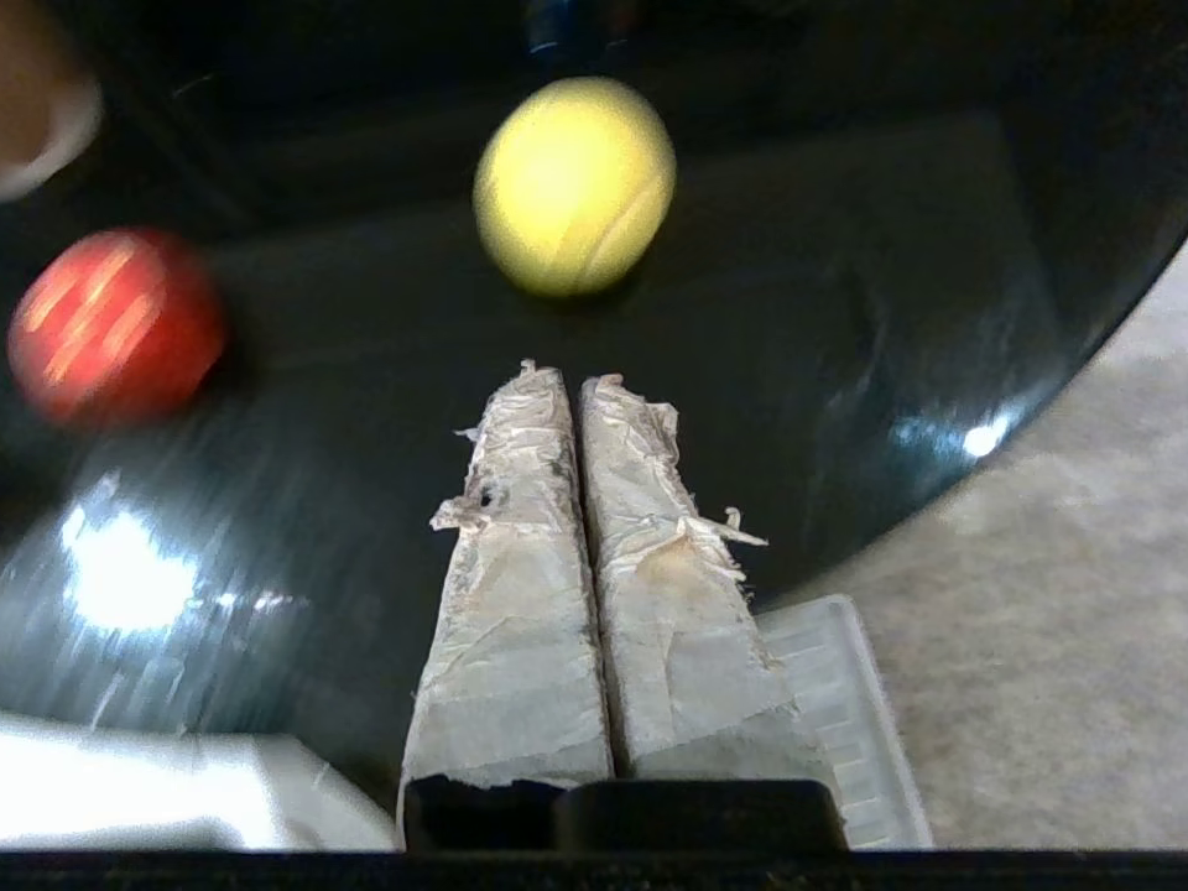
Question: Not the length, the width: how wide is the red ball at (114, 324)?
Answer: about 97 millimetres

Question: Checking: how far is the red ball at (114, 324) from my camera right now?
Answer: about 284 millimetres

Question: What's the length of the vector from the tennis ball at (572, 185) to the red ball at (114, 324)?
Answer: about 169 millimetres

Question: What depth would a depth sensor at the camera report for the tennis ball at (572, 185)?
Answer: about 272 millimetres

